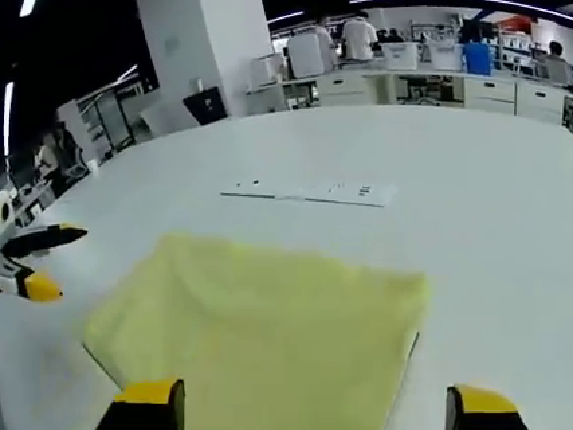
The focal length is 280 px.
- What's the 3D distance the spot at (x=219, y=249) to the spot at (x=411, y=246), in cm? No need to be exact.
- ~23 cm
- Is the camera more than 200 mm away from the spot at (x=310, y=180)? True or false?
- true
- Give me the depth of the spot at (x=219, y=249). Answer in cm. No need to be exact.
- ~35 cm
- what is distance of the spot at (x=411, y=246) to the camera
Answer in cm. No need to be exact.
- ~28 cm
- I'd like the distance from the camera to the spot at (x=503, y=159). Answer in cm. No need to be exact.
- ~39 cm
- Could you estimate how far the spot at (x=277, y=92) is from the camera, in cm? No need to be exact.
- ~303 cm
